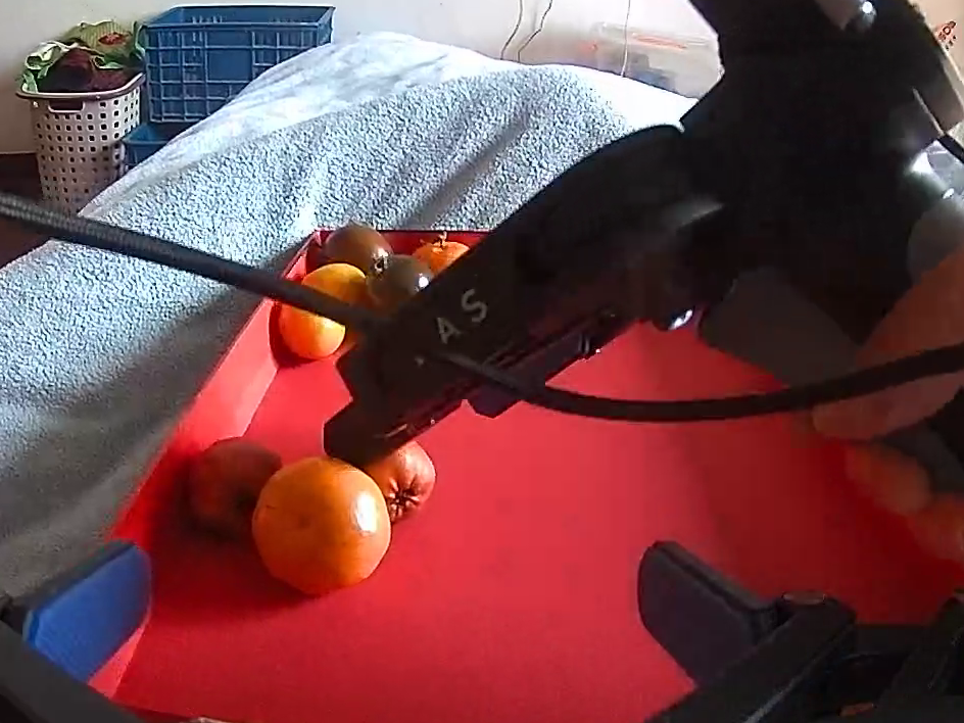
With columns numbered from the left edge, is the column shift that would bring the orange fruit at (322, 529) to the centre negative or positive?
positive
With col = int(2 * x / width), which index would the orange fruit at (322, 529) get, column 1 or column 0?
column 0
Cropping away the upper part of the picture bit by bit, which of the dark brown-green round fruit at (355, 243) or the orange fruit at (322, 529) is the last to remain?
the orange fruit
